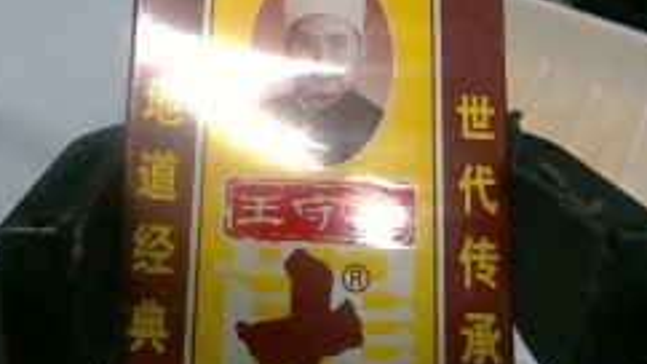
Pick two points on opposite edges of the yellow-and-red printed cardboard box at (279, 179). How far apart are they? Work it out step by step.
True size ≈ 5.6 cm
Edges: (126, 179), (506, 179)
Size in the image = 506 - 126 = 380 px
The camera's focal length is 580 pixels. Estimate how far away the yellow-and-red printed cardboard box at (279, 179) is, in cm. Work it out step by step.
Depth = focal length × true size / size in the image = 580 × 5.6 / 380 = 8.5 cm
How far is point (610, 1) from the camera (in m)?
1.772
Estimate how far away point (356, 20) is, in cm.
8.8
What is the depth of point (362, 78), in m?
0.087
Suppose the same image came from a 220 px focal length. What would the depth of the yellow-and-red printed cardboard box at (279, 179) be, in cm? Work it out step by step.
Depth = focal length × true size / size in the image = 220 × 5.6 / 380 = 3.2 cm
